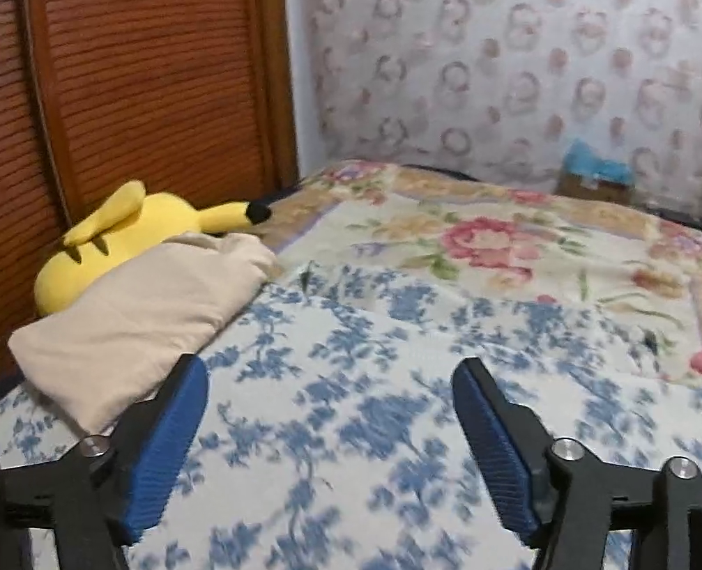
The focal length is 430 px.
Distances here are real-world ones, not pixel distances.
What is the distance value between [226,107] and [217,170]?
0.589ft

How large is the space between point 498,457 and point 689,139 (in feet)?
6.795

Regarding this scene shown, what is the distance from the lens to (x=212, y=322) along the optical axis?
381 millimetres

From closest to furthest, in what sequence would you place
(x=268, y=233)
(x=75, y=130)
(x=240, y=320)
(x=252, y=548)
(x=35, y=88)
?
(x=252, y=548) → (x=240, y=320) → (x=35, y=88) → (x=75, y=130) → (x=268, y=233)

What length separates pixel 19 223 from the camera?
0.662 meters

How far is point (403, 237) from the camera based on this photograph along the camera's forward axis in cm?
110.0

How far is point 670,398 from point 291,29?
2.227 metres

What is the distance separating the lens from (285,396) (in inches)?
12.86

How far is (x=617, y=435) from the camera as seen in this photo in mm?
265

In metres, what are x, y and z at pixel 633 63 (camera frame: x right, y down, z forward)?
(1.241, -0.912, 1.378)

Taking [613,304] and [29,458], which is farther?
[613,304]

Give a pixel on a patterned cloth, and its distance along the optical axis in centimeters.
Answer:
[535,17], 148.0 centimeters

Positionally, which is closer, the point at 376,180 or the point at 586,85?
the point at 376,180

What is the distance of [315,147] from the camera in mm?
2297

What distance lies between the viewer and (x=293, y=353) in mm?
367

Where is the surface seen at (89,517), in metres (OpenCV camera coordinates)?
(-0.044, 0.041, 0.056)

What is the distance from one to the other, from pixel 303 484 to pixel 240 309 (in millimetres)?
206

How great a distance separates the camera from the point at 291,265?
0.902 metres
